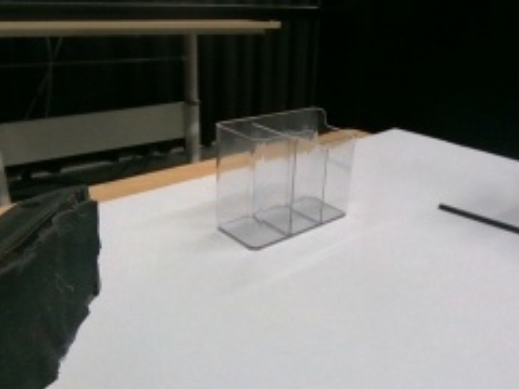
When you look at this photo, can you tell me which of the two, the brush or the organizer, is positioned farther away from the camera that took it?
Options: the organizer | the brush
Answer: the brush
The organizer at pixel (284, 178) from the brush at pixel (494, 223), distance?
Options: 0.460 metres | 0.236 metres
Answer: 0.236 metres
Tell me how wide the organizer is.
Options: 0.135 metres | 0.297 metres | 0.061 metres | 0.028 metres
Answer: 0.135 metres
